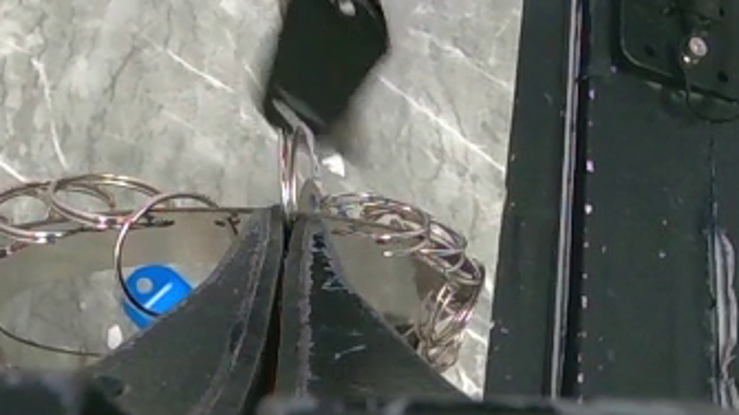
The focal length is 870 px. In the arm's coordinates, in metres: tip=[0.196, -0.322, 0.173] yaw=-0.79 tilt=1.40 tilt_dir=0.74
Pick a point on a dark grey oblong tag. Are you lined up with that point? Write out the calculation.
Dark grey oblong tag: at (327, 56)
Spot straight below the gripper: (185, 413)
Offset right in the image ≈ 0.001 m
Offset up in the image ≈ 0.027 m
Image right, in the arm's axes = (cos(yaw), sin(yaw)) = (cos(-0.79), sin(-0.79)) = (0.704, -0.710)
Image up, in the arm's axes = (-sin(yaw), cos(yaw)) = (0.710, 0.704)
Move = offset right · image right + offset up · image up = 0.001 · (0.704, -0.710) + 0.027 · (0.710, 0.704) = (0.020, 0.018) m
Target = tip + move = (0.196, -0.322) + (0.020, 0.018) = (0.216, -0.304) m
Distance to move = √(0.020² + 0.018²) = 0.027 m
Lined up (within 0.02 m)? 0.027 ≥ 0.02, so no
